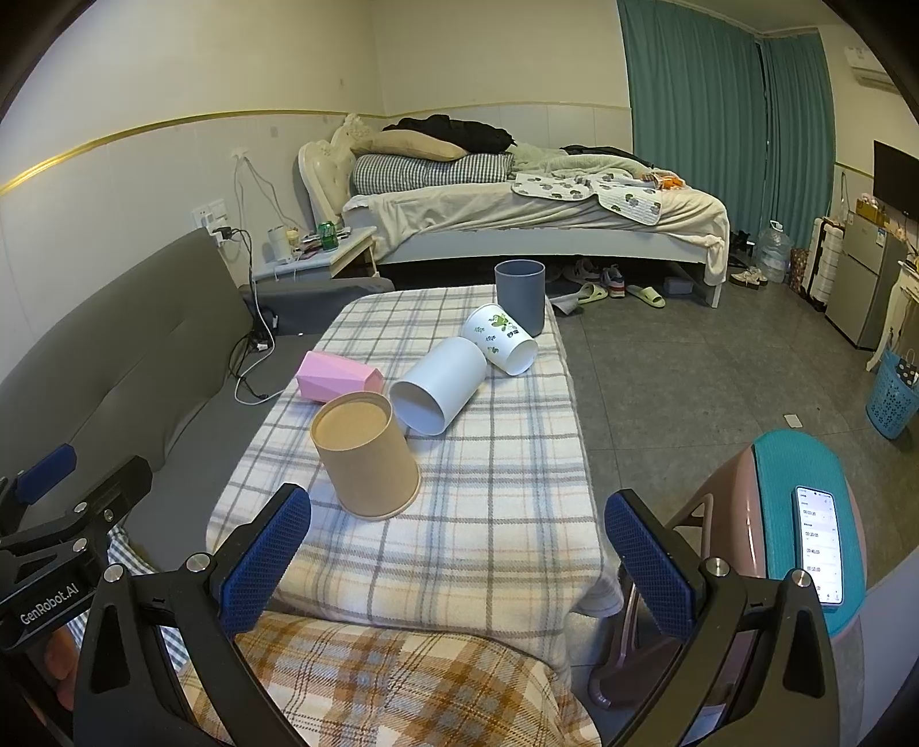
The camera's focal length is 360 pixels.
### On the horizontal interval spanning the centers of the grey cup at x=521, y=293 and the tan paper cup at x=368, y=460, which end, right or left, is the tan paper cup at x=368, y=460 at?
Left.

### After swapping the positions of the grey cup at x=521, y=293 and the tan paper cup at x=368, y=460 in an editor, which side of the tan paper cup at x=368, y=460 is the grey cup at x=521, y=293 on, right or left?
Left.

### After a horizontal flip of the picture, would the pink faceted cup at x=336, y=377 sit further to the right or left than the leaf-print cup at x=503, y=339?
Right.

### Is the claim 'the tan paper cup at x=368, y=460 is nearer the camera than the pink faceted cup at x=336, y=377' false?
No.

### If the lens is focused on the pink faceted cup at x=336, y=377, should I tell the photographer to turn the focus farther or nearer to sharpen the tan paper cup at x=368, y=460?
Nearer.

